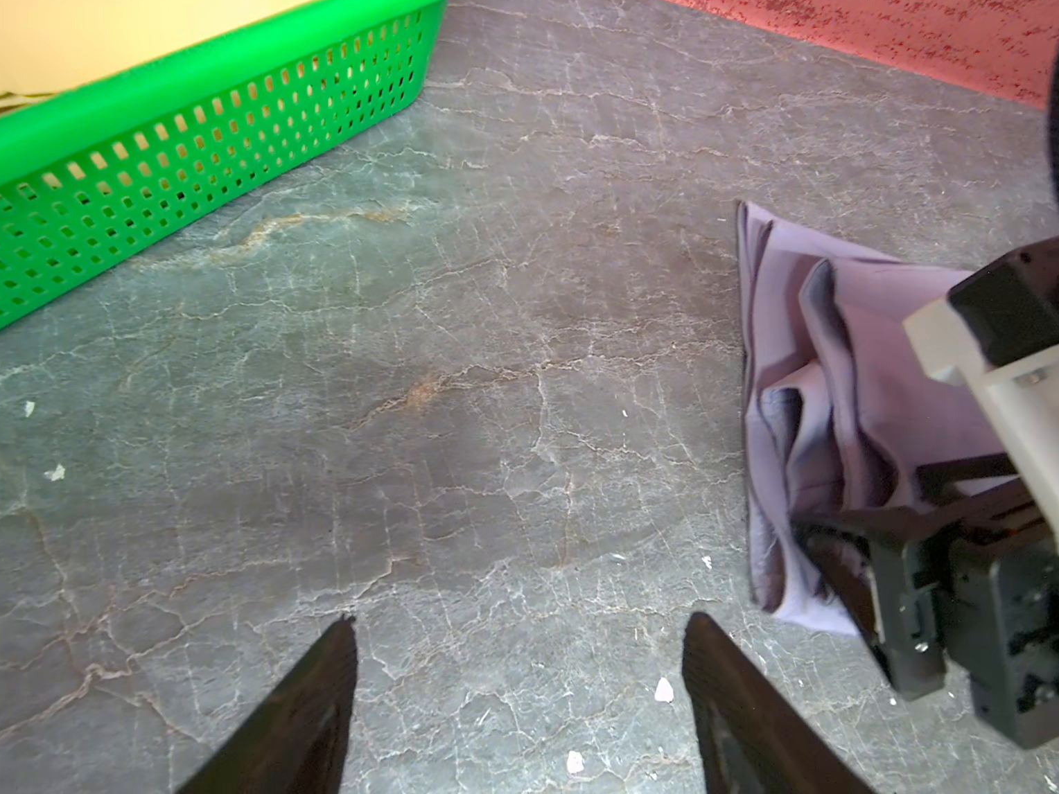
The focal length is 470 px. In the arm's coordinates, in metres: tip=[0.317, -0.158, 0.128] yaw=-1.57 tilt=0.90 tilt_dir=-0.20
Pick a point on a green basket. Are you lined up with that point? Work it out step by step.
Green basket: pixel (6, 212)
Spot straight below the gripper: (451, 613)
Gap right in the picture: about -0.157 m
Gap up in the picture: about 0.112 m
Picture right, in the arm's axes = (cos(yaw), sin(yaw)) = (cos(-1.57), sin(-1.57)) = (0.001, -1.000)
Picture up, in the arm's axes = (-sin(yaw), cos(yaw)) = (1.000, 0.001)
Move = gap right * picture right + gap up * picture up = -0.157 * (0.001, -1.000) + 0.112 * (1.000, 0.001) = (0.112, 0.157) m
Goal = tip + move = (0.317, -0.158) + (0.112, 0.157) = (0.429, -0.001) m
Distance to move = sqrt(0.112^2 + 0.157^2) = 0.193 m
Lined up (within 0.02 m)? 0.193 >= 0.02, so no
